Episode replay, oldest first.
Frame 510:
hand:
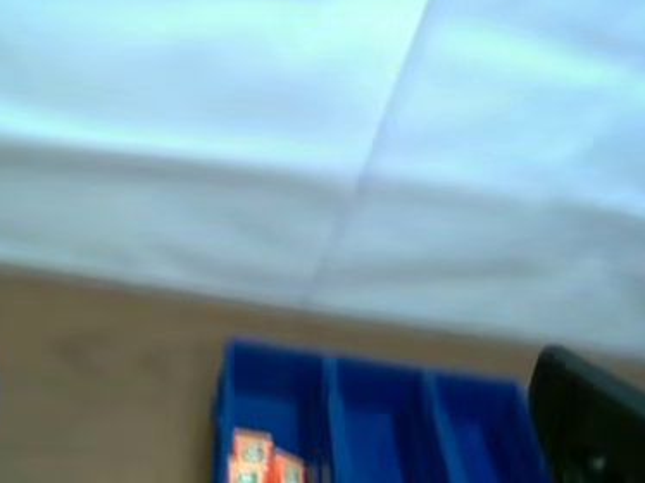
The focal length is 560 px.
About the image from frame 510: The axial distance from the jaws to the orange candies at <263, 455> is 253mm.
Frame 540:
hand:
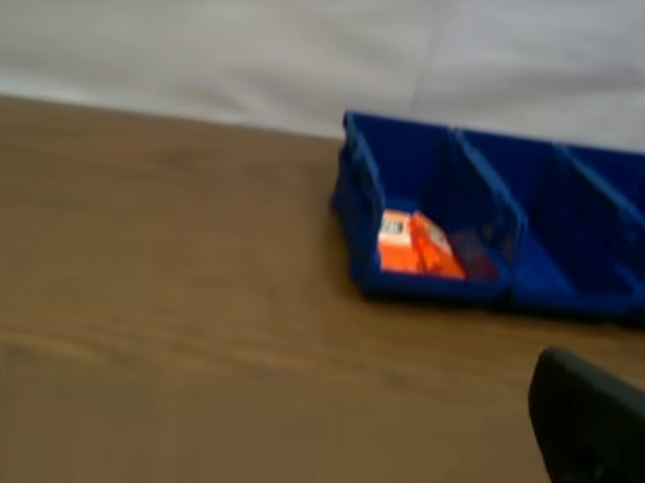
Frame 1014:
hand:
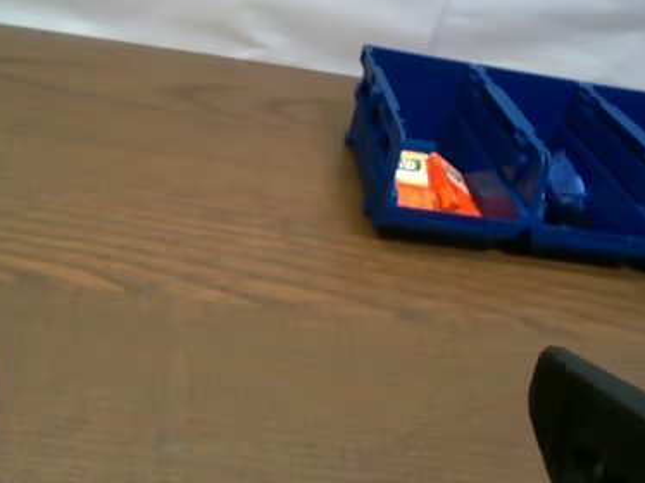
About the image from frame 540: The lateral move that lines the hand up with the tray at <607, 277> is 245mm to the right.
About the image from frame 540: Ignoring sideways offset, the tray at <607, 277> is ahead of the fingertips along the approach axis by 276mm.
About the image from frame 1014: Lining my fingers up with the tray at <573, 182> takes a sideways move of 226mm to the right.
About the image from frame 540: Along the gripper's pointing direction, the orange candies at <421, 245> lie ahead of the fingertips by 279mm.
